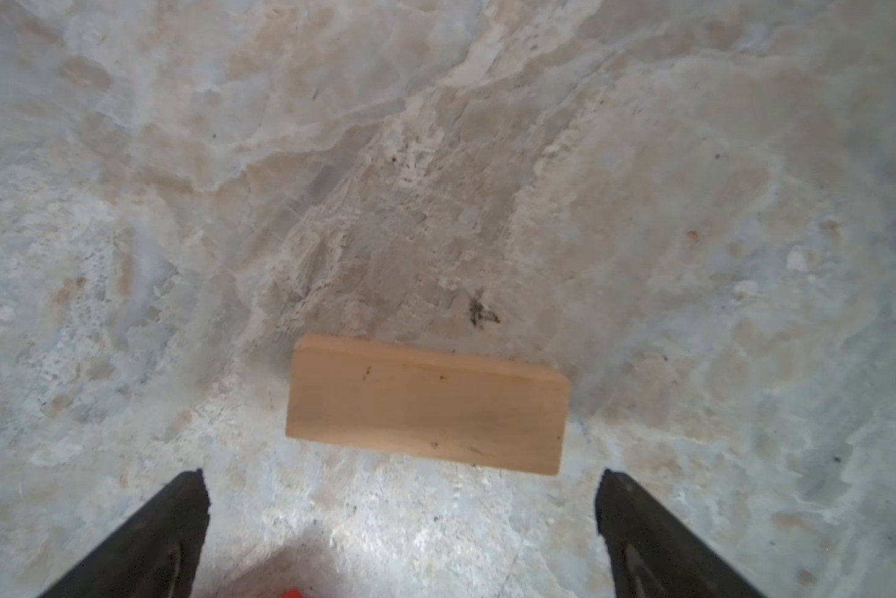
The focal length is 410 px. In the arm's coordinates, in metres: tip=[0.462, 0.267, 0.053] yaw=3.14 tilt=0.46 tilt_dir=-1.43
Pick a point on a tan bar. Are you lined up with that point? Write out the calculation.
Tan bar: at (427, 405)
Where the gripper would land: (400, 457)
Gap right in the picture ≈ 0.008 m
Gap up in the picture ≈ 0.013 m
Picture right, in the arm's axes = (cos(yaw), sin(yaw)) = (cos(3.14), sin(3.14)) = (-1.000, 0.002)
Picture up, in the arm's axes = (-sin(yaw), cos(yaw)) = (-0.002, -1.000)
Move = gap right × picture right + gap up × picture up = 0.008 × (-1.000, 0.002) + 0.013 × (-0.002, -1.000) = (-0.008, -0.013) m
Goal = tip + move = (0.462, 0.267) + (-0.008, -0.013) = (0.454, 0.254) m
Length of the move = √((-0.008)² + (-0.013)²) = 0.015 m
Lined up (within 0.02 m)? 0.015 < 0.02, so yes
